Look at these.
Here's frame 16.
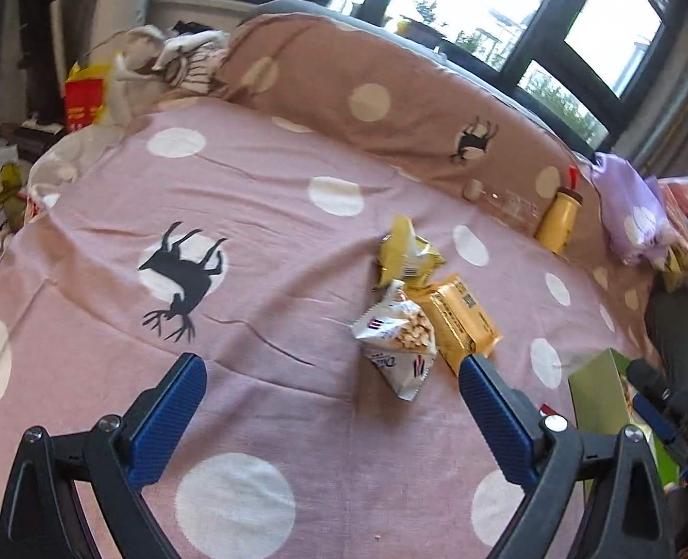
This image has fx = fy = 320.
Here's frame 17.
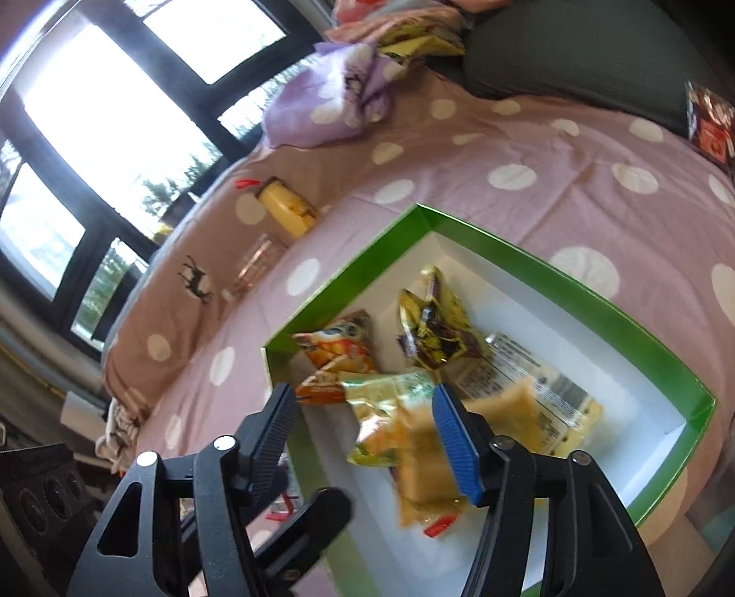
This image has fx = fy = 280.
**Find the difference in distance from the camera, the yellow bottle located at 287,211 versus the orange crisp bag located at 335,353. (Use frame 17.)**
27.4 centimeters.

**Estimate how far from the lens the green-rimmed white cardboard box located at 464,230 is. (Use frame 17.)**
About 19.7 centimeters.

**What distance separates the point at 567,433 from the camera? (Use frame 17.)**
12.0 centimeters, roughly.

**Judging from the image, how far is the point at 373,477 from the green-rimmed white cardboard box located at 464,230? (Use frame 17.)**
Estimated: 20.0 centimeters.

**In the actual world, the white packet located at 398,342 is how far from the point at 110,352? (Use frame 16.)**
It's about 18.8 centimeters.

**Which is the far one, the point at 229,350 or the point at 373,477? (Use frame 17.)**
The point at 229,350 is deeper.

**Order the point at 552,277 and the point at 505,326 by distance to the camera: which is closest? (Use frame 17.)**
The point at 552,277, by the look of it.

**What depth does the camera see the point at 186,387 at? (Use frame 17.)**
It's 46.6 centimeters away.

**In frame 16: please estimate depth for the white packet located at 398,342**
I'd say 20.7 centimeters.

